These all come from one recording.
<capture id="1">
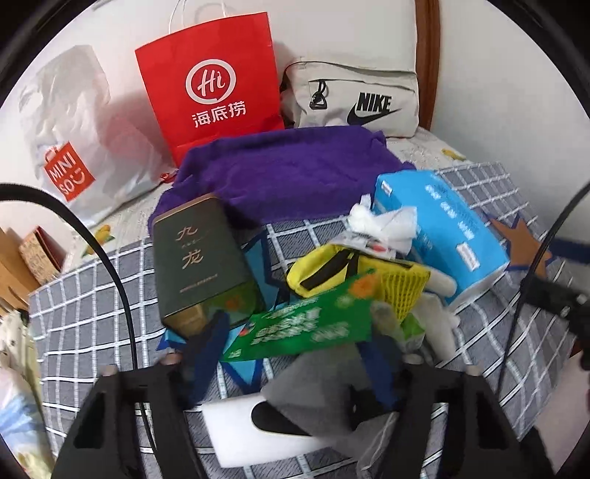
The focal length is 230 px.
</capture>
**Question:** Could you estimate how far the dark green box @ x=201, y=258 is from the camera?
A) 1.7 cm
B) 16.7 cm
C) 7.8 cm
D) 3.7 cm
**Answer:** B)

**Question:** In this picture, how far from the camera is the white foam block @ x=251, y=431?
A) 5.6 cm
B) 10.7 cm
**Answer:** B)

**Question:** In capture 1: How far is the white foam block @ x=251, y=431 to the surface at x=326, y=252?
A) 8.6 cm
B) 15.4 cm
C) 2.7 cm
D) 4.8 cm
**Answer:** B)

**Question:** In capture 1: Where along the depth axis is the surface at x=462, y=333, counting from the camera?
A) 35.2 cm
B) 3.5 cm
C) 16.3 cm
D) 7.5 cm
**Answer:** C)

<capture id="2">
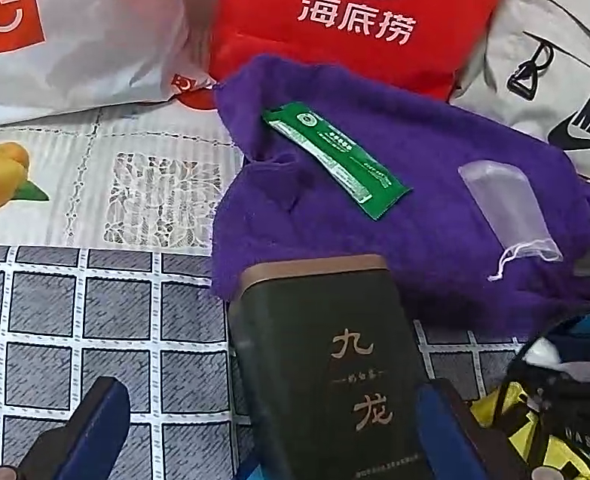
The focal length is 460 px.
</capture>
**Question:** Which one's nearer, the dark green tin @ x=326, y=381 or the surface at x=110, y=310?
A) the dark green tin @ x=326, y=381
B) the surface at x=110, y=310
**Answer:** A)

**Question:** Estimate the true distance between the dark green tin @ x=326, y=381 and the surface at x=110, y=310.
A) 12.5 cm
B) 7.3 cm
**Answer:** A)

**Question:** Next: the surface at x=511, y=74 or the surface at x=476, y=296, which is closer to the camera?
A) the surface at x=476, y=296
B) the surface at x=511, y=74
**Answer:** A)

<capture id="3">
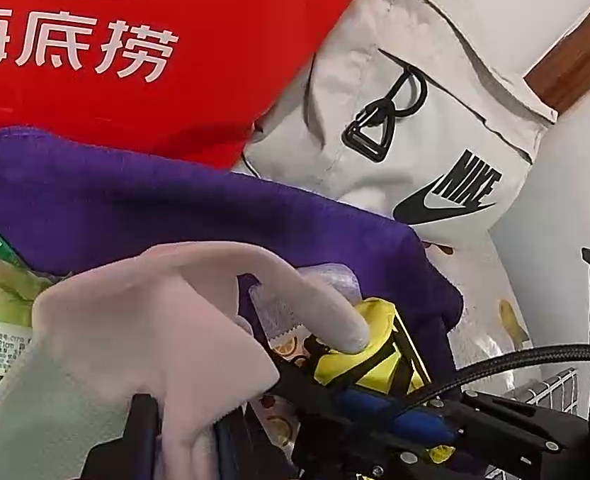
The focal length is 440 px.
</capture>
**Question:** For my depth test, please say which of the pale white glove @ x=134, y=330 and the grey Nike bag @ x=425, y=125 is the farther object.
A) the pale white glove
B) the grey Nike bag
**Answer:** B)

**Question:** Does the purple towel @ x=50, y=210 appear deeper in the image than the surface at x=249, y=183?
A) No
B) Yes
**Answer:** A)

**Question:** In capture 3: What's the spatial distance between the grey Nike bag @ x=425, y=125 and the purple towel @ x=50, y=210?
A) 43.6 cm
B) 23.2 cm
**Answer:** B)

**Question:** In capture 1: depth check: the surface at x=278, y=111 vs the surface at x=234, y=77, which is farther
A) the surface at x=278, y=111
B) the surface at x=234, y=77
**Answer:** A)

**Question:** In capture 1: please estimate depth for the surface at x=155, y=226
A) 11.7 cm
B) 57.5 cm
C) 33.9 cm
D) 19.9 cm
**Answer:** D)

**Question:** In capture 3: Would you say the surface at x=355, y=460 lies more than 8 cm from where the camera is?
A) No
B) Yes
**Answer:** B)

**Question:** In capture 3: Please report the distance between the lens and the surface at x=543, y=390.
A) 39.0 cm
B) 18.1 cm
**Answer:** A)

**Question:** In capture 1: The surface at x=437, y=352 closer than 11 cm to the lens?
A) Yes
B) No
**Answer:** B)

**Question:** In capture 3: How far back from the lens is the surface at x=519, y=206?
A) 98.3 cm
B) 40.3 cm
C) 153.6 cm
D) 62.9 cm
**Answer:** D)

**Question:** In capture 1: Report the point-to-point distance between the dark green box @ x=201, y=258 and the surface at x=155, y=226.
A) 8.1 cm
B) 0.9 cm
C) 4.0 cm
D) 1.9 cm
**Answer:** A)

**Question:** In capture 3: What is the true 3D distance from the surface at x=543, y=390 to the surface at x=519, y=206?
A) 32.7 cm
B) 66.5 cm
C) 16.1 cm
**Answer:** A)

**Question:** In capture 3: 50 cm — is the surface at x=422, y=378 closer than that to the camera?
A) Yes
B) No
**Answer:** A)

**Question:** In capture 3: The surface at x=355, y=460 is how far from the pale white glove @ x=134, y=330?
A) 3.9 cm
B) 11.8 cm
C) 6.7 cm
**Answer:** B)

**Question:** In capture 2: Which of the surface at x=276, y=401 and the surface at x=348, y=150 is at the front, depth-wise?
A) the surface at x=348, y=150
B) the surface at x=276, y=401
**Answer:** B)

